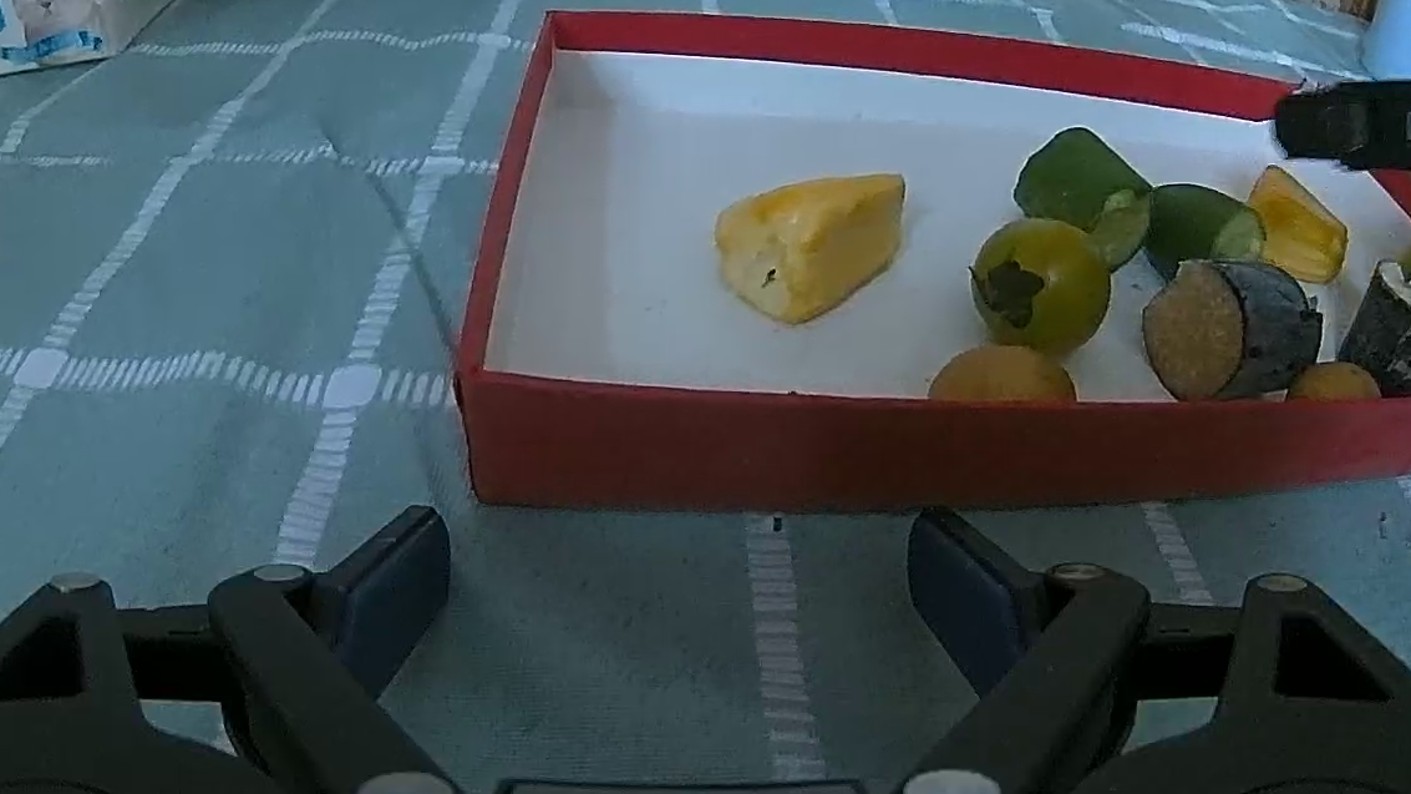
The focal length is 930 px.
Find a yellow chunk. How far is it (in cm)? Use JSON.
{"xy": [797, 248], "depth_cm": 21.1}
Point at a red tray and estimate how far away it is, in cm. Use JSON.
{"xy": [575, 434], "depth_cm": 16.1}
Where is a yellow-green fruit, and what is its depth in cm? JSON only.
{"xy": [1039, 276], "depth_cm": 20.0}
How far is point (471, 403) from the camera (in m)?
0.157
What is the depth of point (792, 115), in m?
0.316
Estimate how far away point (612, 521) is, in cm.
17.3
